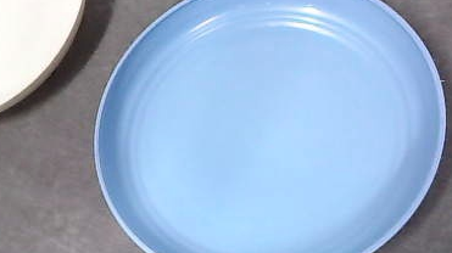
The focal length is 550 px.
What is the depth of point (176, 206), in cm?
34.0
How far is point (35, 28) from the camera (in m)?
0.41
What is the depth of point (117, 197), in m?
0.34
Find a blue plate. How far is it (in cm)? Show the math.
Pixel: (272, 118)
Edge pixels: (95, 131), (444, 131)
Size in the image = 444 - 95 = 349 px
Physical size ≈ 19.8 cm
Distance = focal length · physical size / size in the image = 550 · 19.8 / 349 = 31.2 cm
